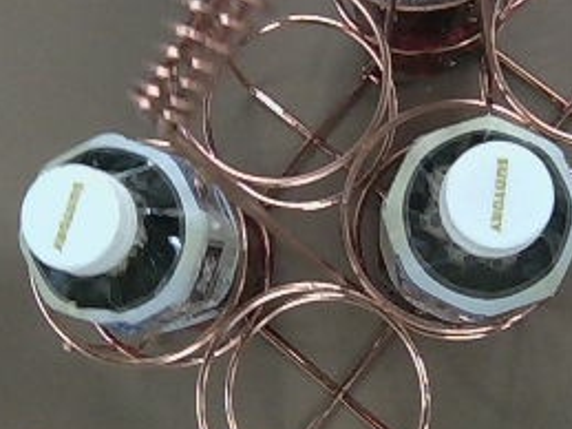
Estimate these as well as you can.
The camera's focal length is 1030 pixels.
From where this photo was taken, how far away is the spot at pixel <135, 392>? 49cm
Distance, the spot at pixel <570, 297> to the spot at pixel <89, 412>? 23cm
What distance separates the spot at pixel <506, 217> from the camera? 27cm
